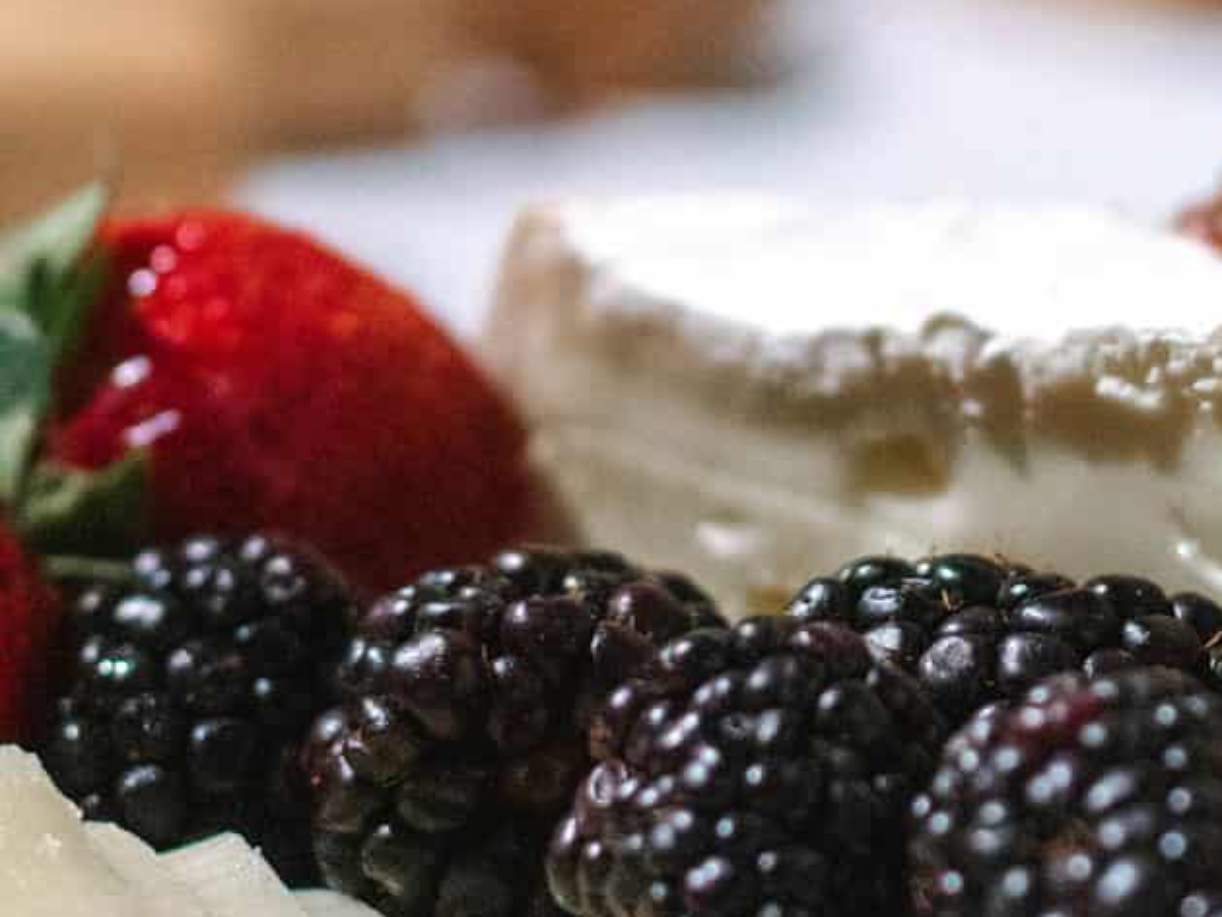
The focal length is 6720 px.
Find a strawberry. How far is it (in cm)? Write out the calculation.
Location: (274, 407)
Endpoints: (74, 340), (525, 488)
Size in the image = √((525 − 74)² + (488 − 340)²) = 475 px
Physical size ≈ 3.1 cm
Distance from the camera = focal length × physical size / size in the image = 6720 × 3.1 / 475 = 43.9 cm
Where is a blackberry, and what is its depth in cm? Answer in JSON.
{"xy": [1040, 634], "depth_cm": 38.1}
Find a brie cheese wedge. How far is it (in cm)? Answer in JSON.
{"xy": [976, 407], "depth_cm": 40.7}
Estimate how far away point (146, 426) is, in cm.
43.3
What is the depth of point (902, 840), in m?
0.370
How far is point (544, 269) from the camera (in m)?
0.438
